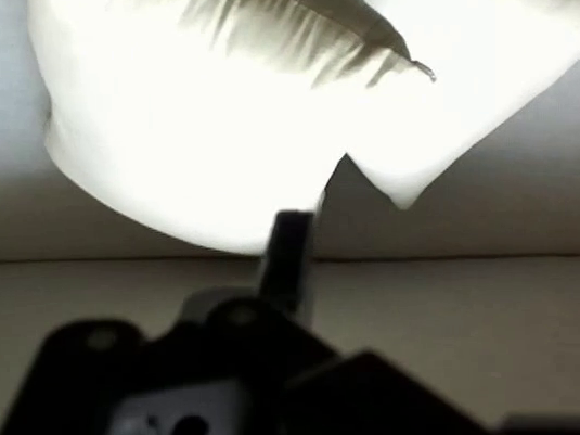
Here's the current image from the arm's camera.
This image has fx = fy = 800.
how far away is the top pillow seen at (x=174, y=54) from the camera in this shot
About 48.5 cm.
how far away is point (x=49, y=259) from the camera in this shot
About 87.5 cm.
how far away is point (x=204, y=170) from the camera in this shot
About 60.3 cm.
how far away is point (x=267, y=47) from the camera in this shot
About 46.5 cm.
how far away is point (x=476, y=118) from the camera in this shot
About 65.6 cm.
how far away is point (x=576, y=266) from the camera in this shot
About 83.6 cm.
